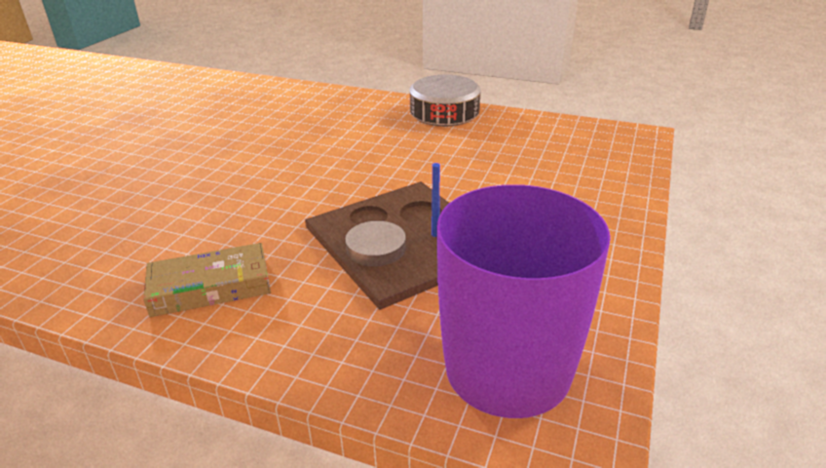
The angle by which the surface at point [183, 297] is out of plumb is 1°.
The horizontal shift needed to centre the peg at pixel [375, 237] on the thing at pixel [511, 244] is 0.156 m.
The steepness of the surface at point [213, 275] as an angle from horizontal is 0°.
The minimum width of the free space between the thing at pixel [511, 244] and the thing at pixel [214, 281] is 0.133 m.
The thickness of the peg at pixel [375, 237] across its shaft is 0.049 m.
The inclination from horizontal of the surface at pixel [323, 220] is 0°.
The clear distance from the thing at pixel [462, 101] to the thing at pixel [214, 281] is 0.294 m.
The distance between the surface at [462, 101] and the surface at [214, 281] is 0.369 m.
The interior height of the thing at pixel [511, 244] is 0.110 m.
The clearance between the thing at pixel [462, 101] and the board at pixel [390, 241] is 0.142 m.
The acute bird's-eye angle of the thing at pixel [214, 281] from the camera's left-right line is 17°.
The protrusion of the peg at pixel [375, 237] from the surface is 0.011 m.
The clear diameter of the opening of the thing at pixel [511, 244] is 0.092 m.
